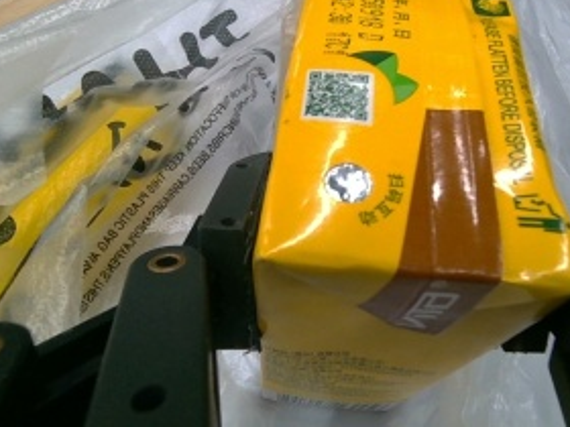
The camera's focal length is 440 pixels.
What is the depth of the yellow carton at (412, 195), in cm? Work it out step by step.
Real size ≈ 4.6 cm
Edge pixels: (271, 173), (567, 220)
Size in the image = sqrt((567 - 271)^2 + (220 - 173)^2) = 300 px
Distance = focal length * real size / size in the image = 440 * 4.6 / 300 = 6.7 cm
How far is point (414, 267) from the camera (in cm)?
6.1
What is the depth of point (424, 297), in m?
0.066
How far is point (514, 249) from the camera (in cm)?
6.4
